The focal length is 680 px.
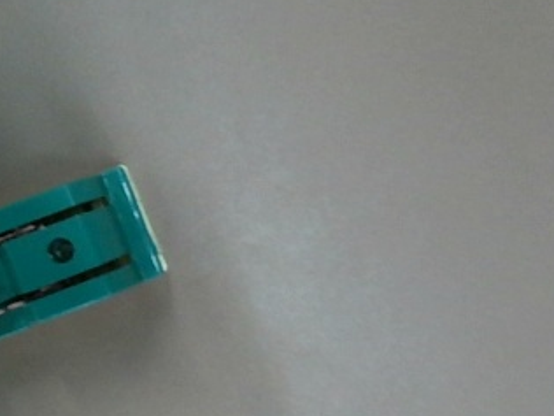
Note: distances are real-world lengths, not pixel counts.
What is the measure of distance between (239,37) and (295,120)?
0.04 metres

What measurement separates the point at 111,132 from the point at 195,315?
0.08 metres

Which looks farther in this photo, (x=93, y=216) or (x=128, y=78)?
(x=128, y=78)

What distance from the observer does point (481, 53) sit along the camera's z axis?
30.4cm

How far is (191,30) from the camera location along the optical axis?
0.925 ft

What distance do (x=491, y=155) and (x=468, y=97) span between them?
27 mm

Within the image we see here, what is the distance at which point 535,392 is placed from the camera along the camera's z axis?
1.009 ft

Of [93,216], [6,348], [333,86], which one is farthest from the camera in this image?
[333,86]

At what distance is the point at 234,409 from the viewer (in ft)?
0.93

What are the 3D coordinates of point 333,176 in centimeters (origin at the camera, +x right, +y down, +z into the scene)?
(2.4, -1.3, 29.2)

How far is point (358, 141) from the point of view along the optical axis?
294 millimetres

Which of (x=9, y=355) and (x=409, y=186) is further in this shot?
(x=409, y=186)

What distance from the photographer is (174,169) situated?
0.918ft

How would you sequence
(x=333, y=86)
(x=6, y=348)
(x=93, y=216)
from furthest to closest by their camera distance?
(x=333, y=86)
(x=6, y=348)
(x=93, y=216)

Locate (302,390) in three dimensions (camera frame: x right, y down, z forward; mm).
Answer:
(11, 79, 288)

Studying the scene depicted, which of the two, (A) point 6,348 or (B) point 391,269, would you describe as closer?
(A) point 6,348

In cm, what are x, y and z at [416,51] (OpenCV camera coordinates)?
(5.9, -6.6, 29.9)

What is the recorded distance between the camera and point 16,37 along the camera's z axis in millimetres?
270

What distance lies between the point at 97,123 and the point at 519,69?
18.3 centimetres

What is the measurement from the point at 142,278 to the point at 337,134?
103 millimetres

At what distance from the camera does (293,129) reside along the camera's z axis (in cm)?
28.9

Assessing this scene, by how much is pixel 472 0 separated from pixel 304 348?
166mm

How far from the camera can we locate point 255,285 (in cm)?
28.5
